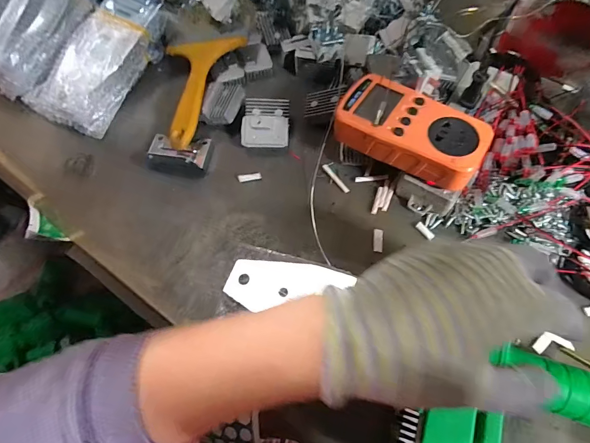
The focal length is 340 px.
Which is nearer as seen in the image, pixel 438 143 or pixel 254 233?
pixel 438 143

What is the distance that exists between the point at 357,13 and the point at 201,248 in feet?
1.043

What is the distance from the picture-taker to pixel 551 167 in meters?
0.308

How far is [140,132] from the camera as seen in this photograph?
37.4cm

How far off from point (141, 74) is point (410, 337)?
1.326ft

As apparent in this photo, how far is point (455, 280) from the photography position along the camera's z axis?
0.537 feet

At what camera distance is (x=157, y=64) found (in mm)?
421

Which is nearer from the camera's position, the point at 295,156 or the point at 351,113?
the point at 351,113

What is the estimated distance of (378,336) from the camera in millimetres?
158

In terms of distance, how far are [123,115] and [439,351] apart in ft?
1.270

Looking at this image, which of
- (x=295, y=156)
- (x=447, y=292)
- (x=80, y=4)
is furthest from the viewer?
(x=80, y=4)

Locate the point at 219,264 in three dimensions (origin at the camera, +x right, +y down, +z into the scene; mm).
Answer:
(-65, 37, 301)

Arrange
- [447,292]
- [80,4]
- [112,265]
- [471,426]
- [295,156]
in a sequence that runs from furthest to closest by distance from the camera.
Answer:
[80,4] → [295,156] → [112,265] → [471,426] → [447,292]

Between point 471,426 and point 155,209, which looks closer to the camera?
point 471,426

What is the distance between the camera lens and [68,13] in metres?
0.386

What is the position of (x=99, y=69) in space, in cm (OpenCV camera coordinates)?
(-19.3, -15.2, 35.5)

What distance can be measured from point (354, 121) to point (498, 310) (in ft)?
0.622

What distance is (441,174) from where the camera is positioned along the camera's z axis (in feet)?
0.886

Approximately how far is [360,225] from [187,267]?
0.159m

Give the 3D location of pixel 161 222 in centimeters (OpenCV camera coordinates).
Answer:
(-12.0, 0.1, 31.9)

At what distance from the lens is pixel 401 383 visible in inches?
6.07

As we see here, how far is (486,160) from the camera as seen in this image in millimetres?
310

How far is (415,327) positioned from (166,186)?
26.6 centimetres
